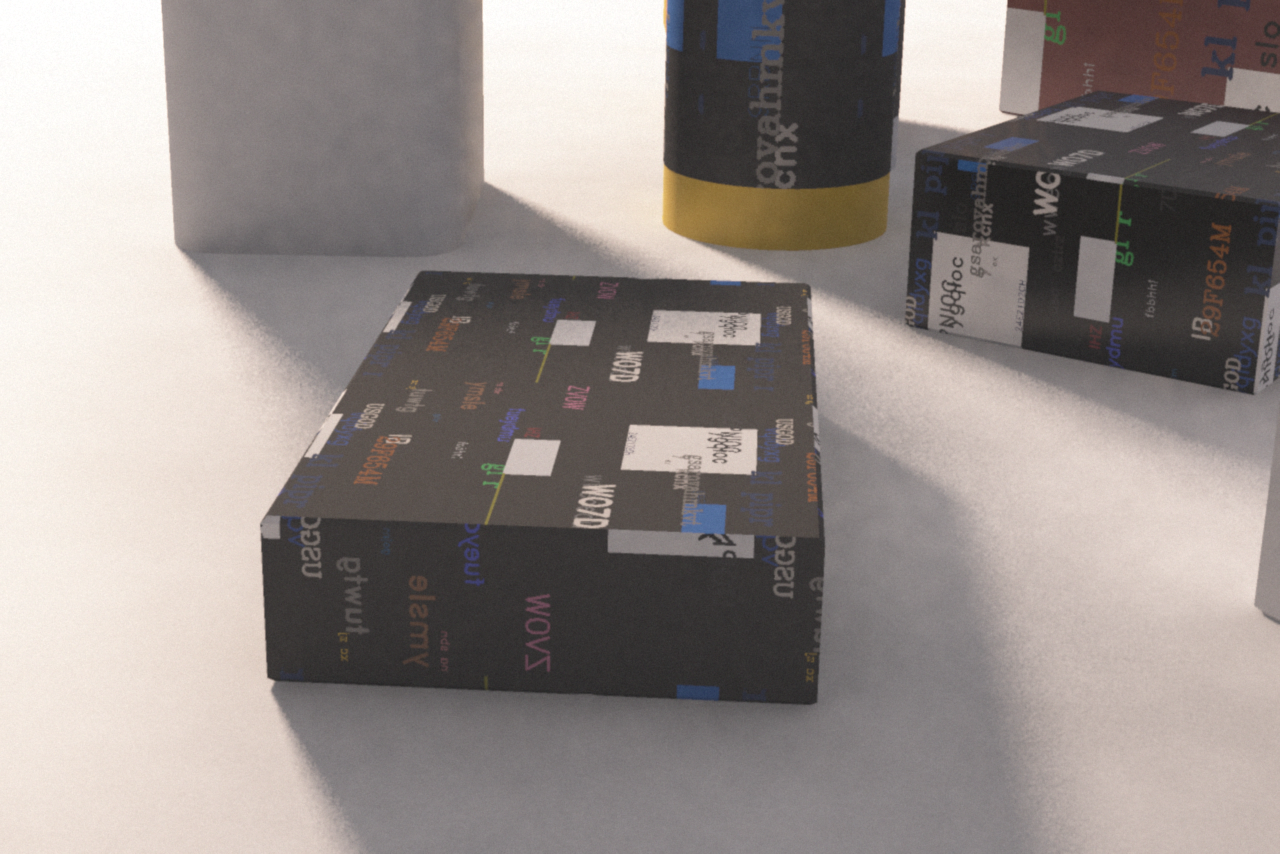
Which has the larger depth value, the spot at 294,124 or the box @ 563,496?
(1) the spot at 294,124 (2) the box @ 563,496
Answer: (1)
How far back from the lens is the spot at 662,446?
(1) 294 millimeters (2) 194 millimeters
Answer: (1)
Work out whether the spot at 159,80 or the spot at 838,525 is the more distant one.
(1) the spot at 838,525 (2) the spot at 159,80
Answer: (2)
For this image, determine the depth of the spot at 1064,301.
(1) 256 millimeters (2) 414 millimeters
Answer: (2)
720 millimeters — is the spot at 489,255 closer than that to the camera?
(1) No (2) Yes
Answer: (2)
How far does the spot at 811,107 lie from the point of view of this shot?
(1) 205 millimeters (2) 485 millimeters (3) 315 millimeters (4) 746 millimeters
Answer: (2)
